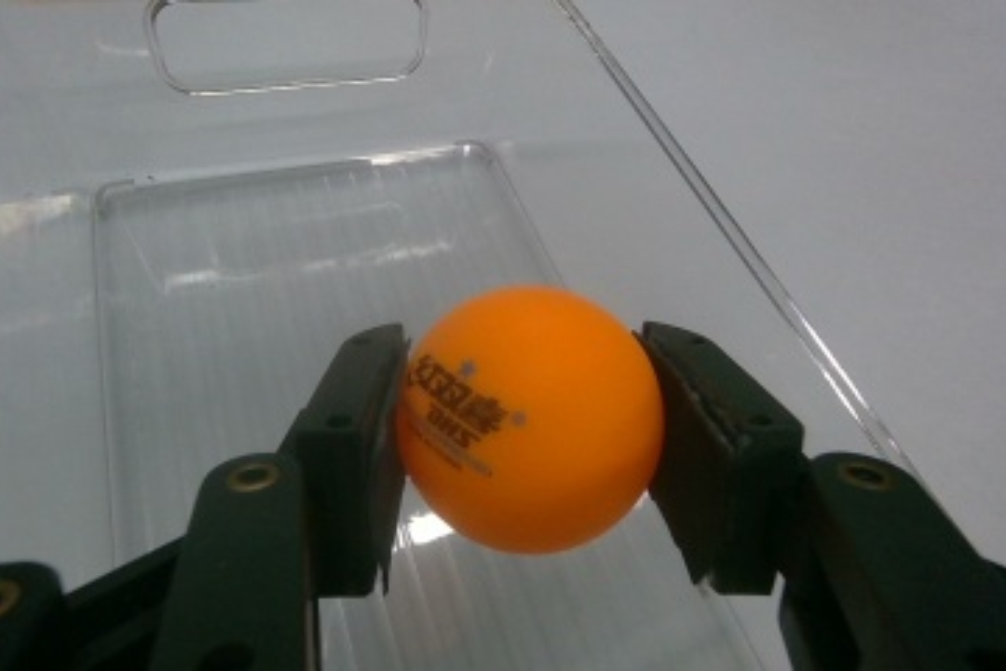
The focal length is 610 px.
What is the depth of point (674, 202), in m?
0.257
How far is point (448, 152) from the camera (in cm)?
25.2
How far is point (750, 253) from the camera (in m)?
0.249
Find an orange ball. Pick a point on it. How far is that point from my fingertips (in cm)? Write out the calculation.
Where the fingertips would meet: pixel (519, 370), depth: about 11.2 cm
Orange ball: pixel (532, 420), depth: about 8.0 cm
Ahead = object depth - fingertip depth = 8.0 - 11.2 = -3.2 cm
Right of the fingertips: about -0.1 cm
Down from the fingertips: about 0.5 cm
Straight-line distance = sqrt(ahead^2 + right^2 + down^2) = sqrt((-3.2)^2 + (-0.1)^2 + 0.5^2) = 3.2 cm
